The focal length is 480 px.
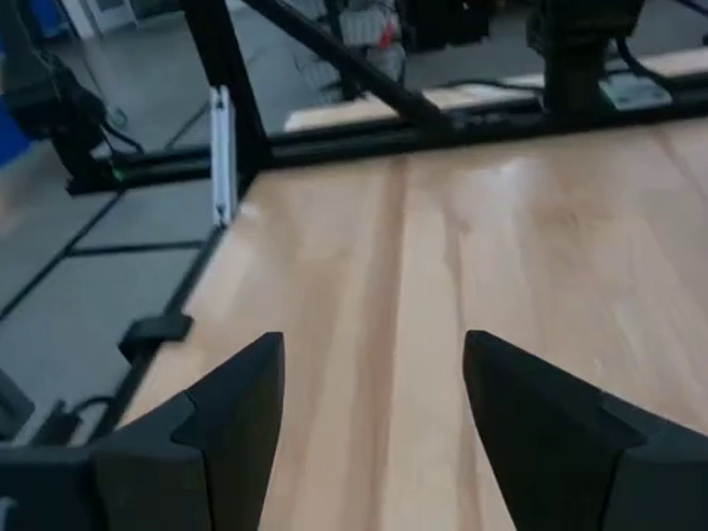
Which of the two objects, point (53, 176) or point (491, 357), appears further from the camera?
point (53, 176)

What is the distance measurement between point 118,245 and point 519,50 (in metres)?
2.491

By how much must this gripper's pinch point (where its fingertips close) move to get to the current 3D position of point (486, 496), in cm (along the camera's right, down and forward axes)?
(6.0, 9.5, 12.7)

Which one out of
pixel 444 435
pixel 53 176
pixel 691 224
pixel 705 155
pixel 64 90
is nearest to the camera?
pixel 444 435

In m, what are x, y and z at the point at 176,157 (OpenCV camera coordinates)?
(-0.228, -0.139, 0.596)

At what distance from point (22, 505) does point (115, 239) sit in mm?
2355

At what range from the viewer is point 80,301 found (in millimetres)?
1801

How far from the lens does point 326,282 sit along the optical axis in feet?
1.264

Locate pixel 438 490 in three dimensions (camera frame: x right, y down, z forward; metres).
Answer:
(0.042, 0.114, 0.242)

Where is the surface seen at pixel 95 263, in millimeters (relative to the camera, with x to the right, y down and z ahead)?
(-1132, -10, 2008)

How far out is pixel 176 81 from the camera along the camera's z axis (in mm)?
3749

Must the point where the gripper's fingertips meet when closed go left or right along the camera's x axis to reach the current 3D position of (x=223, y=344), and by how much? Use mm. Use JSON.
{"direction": "left", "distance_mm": 102}

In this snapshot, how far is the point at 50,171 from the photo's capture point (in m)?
2.982

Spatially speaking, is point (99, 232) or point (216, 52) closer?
point (216, 52)

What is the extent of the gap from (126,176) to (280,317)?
0.362 meters

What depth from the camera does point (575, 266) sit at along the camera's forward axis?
1.139ft

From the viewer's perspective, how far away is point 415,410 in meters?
0.280

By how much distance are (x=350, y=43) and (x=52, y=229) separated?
1767mm

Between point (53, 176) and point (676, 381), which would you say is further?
point (53, 176)

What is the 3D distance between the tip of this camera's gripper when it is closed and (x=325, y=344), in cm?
22.8

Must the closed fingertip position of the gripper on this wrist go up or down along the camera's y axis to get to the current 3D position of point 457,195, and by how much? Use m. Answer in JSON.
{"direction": "up", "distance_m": 0.084}

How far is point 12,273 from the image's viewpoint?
207.0cm

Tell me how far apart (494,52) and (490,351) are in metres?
3.257

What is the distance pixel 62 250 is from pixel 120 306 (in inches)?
27.04

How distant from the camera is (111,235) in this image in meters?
2.173

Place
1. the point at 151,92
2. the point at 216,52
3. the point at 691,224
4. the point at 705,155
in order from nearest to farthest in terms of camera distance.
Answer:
the point at 691,224, the point at 705,155, the point at 216,52, the point at 151,92

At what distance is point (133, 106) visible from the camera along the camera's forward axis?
3494 millimetres
